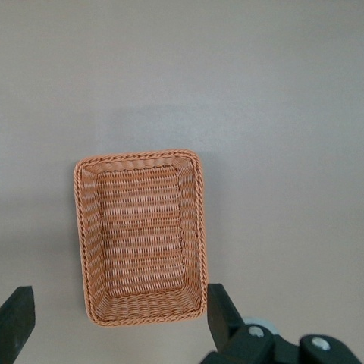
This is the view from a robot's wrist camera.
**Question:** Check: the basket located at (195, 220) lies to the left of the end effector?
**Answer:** nope

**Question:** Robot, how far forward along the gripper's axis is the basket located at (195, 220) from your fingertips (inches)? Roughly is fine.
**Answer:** 16

